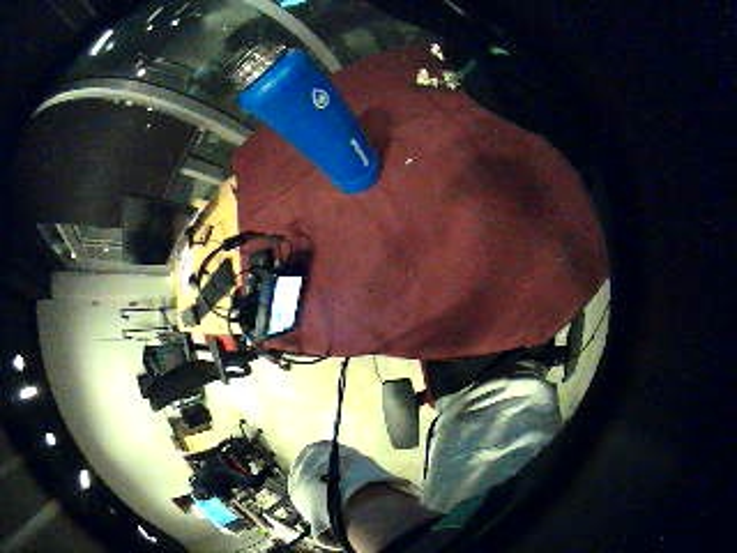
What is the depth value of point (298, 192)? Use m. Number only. 0.380
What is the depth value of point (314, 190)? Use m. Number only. 0.356
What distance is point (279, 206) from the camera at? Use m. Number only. 0.410
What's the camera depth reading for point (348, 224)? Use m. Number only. 0.317
